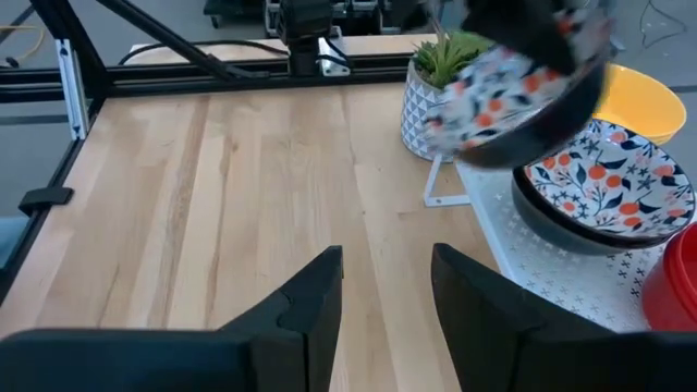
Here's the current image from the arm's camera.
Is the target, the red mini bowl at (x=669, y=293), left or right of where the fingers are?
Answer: Right.
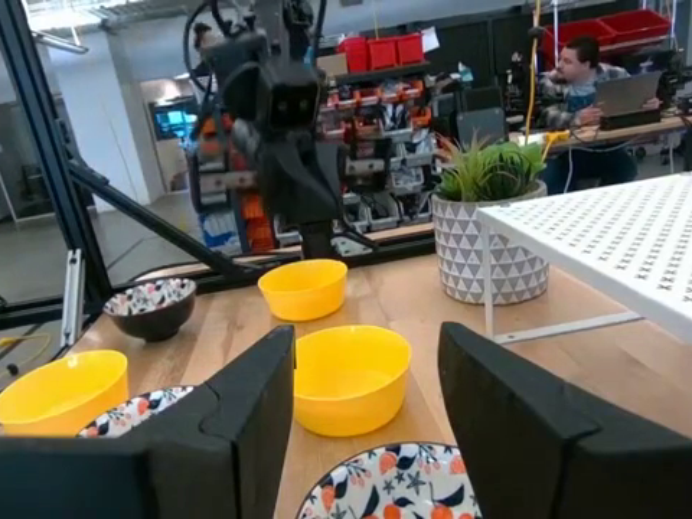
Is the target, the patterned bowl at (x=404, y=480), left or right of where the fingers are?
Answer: Right.
